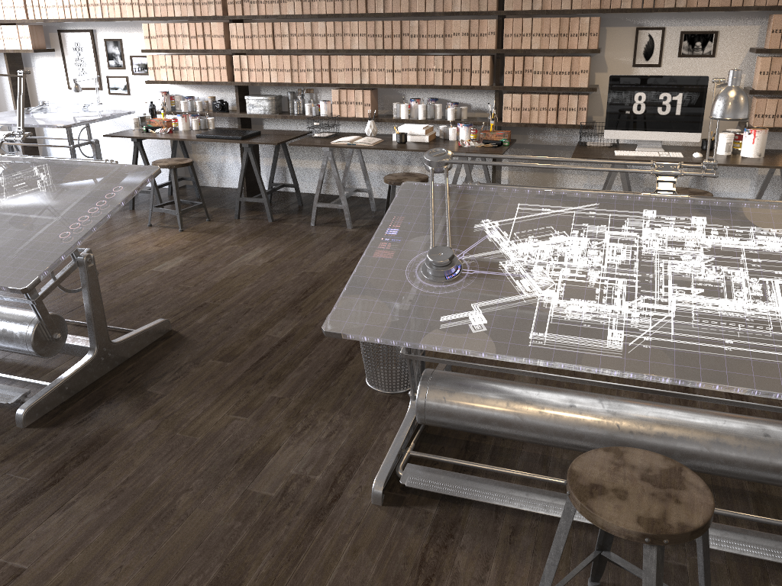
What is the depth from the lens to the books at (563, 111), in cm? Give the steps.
Edge pixels: (563, 94), (562, 124)
Physical size across the view: about 23.2 cm
Apparent size = sqrt((563 - 562)^2 + (124 - 94)^2) = 30 px
Focal length: about 680 px
Distance = focal length * physical size / apparent size = 680 * 23.2 / 30 = 525.9 cm
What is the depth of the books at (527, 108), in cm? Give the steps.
Edge pixels: (527, 93), (525, 123)
Physical size across the view: about 23.1 cm
Apparent size = sqrt((527 - 525)^2 + (123 - 93)^2) = 30 px
Distance = focal length * physical size / apparent size = 680 * 23.1 / 30 = 523.6 cm
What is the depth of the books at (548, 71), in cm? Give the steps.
Edge pixels: (548, 56), (546, 87)
Physical size across the view: about 23.7 cm
Apparent size = sqrt((548 - 546)^2 + (87 - 56)^2) = 31 px
Distance = focal length * physical size / apparent size = 680 * 23.7 / 31 = 519.9 cm
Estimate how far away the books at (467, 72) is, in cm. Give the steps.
Edge pixels: (466, 55), (466, 85)
Physical size across the view: about 24.0 cm
Apparent size = 85 - 55 = 30 px
Distance = focal length * physical size / apparent size = 680 * 24.0 / 30 = 544.0 cm
